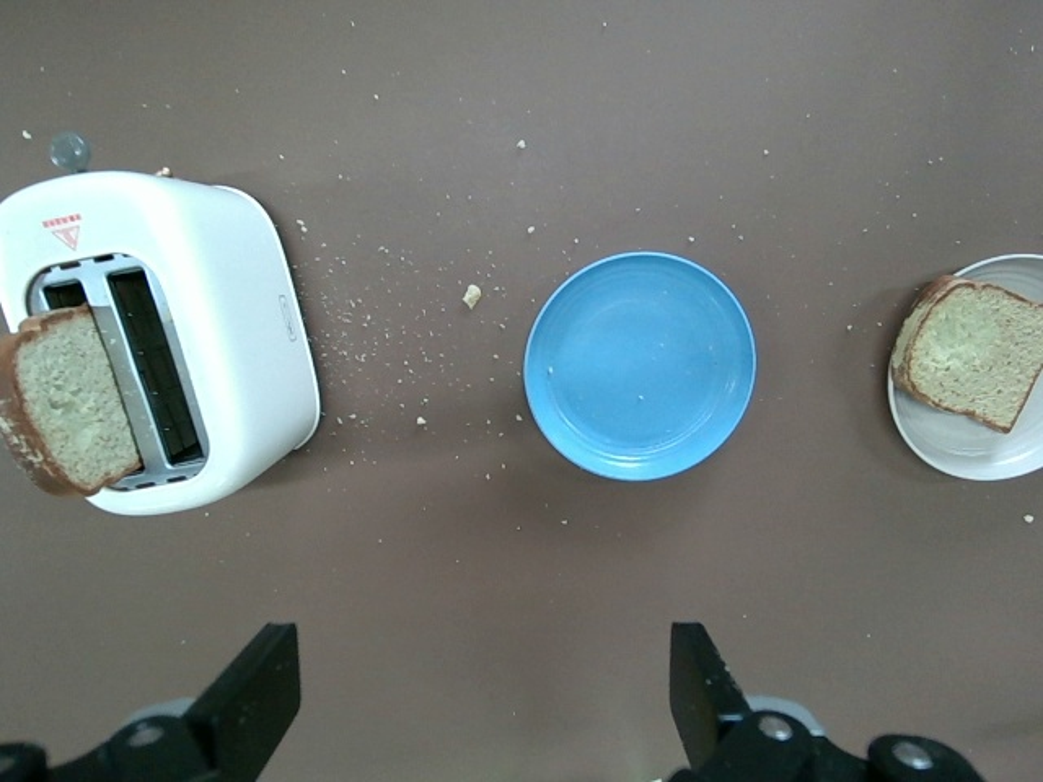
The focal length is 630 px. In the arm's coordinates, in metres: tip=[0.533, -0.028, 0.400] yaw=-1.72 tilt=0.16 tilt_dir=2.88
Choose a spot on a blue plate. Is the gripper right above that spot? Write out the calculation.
Blue plate: pixel (639, 354)
Going straight down, the gripper lands at: (523, 355)
Gap right in the image ≈ 0.103 m
Gap up in the image ≈ 0.000 m
Image right, in the arm's axes = (cos(yaw), sin(yaw)) = (cos(-1.72), sin(-1.72)) = (-0.149, -0.989)
Image up, in the arm's axes = (-sin(yaw), cos(yaw)) = (0.989, -0.149)
Move = gap right · image right + gap up · image up = 0.103 · (-0.149, -0.989) + 0.000 · (0.989, -0.149) = (-0.015, -0.102) m
Target = tip + move = (0.533, -0.028) + (-0.015, -0.102) = (0.518, -0.130) m
Distance to move = √((-0.015)² + (-0.102)²) = 0.103 m
Lined up (within 0.02 m)? 0.103 ≥ 0.02, so no
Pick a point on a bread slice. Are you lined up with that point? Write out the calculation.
Bread slice: pixel (62, 416)
Going straight down, the gripper lands at: (523, 355)
Gap right in the image ≈ -0.259 m
Gap up in the image ≈ 0.009 m (as if seen from straight overhead; perspective puts the point's pixel below the landing spot)
Image right, in the arm's axes = (cos(yaw), sin(yaw)) = (cos(-1.72), sin(-1.72)) = (-0.149, -0.989)
Image up, in the arm's axes = (-sin(yaw), cos(yaw)) = (0.989, -0.149)
Move = gap right · image right + gap up · image up = -0.259 · (-0.149, -0.989) + 0.009 · (0.989, -0.149) = (0.047, 0.255) m
Target = tip + move = (0.533, -0.028) + (0.047, 0.255) = (0.580, 0.227) m
Distance to move = √(0.047² + 0.255²) = 0.259 m
Lined up (within 0.02 m)? 0.259 ≥ 0.02, so no
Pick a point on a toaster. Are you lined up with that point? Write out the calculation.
Toaster: pixel (175, 261)
Going straight down, the gripper lands at: (523, 355)
Gap right in the image ≈ -0.209 m
Gap up in the image ≈ 0.093 m
Image right, in the arm's axes = (cos(yaw), sin(yaw)) = (cos(-1.72), sin(-1.72)) = (-0.149, -0.989)
Image up, in the arm's axes = (-sin(yaw), cos(yaw)) = (0.989, -0.149)
Move = gap right · image right + gap up · image up = -0.209 · (-0.149, -0.989) + 0.093 · (0.989, -0.149) = (0.123, 0.193) m
Target = tip + move = (0.533, -0.028) + (0.123, 0.193) = (0.656, 0.165) m
Distance to move = √(0.123² + 0.193²) = 0.229 m
Lined up (within 0.02 m)? 0.229 ≥ 0.02, so no
